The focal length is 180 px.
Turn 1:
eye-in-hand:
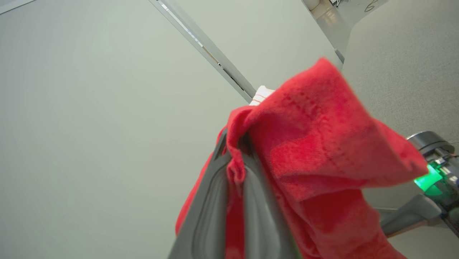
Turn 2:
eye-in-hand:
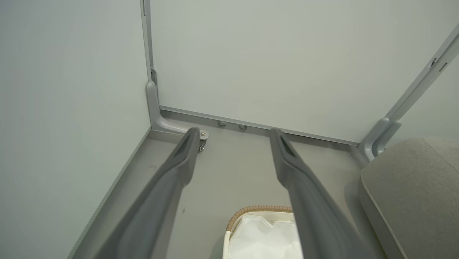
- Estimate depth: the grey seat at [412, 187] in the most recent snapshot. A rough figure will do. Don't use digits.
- Forty-two centimetres.
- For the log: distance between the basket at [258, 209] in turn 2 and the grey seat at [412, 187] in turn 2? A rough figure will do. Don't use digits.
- Forty centimetres.
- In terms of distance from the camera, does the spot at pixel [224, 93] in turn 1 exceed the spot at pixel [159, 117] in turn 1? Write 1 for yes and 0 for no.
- 1
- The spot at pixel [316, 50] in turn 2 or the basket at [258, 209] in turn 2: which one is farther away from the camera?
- The spot at pixel [316, 50] in turn 2.
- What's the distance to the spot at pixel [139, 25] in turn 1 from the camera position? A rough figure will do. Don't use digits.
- Fifty-one centimetres.
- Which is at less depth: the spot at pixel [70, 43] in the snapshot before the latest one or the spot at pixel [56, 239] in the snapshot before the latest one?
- The spot at pixel [56, 239] in the snapshot before the latest one.
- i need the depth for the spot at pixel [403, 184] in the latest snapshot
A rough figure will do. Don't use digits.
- Forty-four centimetres.
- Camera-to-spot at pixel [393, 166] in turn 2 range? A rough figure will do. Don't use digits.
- Forty-eight centimetres.
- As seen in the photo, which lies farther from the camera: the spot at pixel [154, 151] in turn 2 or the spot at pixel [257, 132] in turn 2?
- The spot at pixel [257, 132] in turn 2.
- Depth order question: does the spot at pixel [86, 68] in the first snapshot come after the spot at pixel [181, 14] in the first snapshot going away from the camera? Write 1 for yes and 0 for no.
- 0
